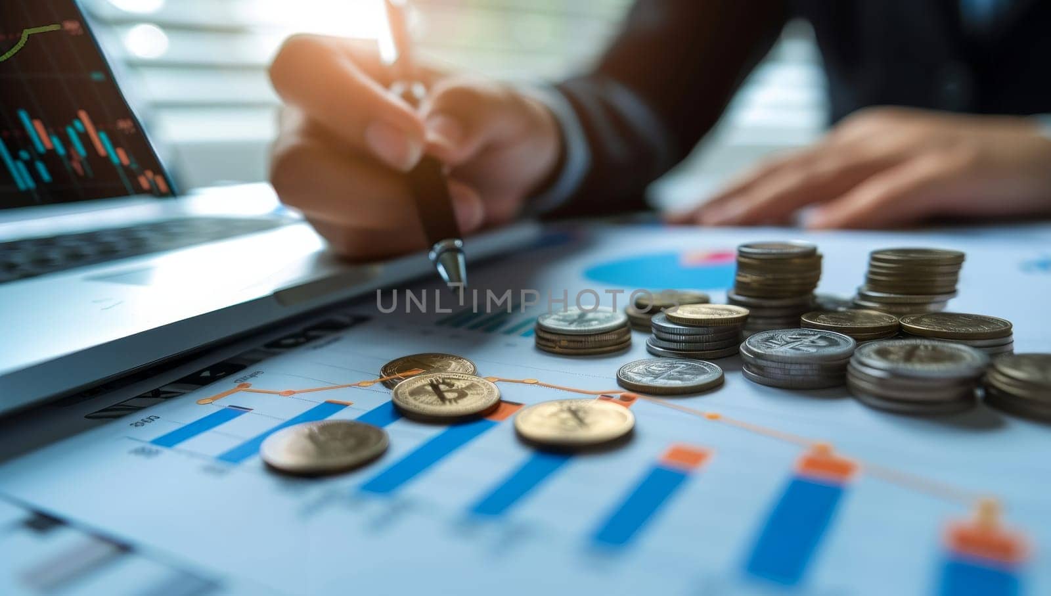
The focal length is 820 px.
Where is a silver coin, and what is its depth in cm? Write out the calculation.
Location: (923, 357)
Edges: (854, 353), (988, 363)
Apparent size = sqrt((988 - 854)**2 + (363 - 353)**2) = 134 px
Real size ~ 2.9 cm
Distance from the camera = focal length * real size / apparent size = 820 * 2.9 / 134 = 17.7 cm
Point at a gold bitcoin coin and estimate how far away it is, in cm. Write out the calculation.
Location: (574, 422)
Edges: (515, 425), (634, 420)
Apparent size = sqrt((634 - 515)**2 + (425 - 420)**2) = 119 px
Real size ~ 2.4 cm
Distance from the camera = focal length * real size / apparent size = 820 * 2.4 / 119 = 16.5 cm
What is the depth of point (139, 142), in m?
0.263
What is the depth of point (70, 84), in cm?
24.8
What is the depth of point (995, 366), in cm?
17.2
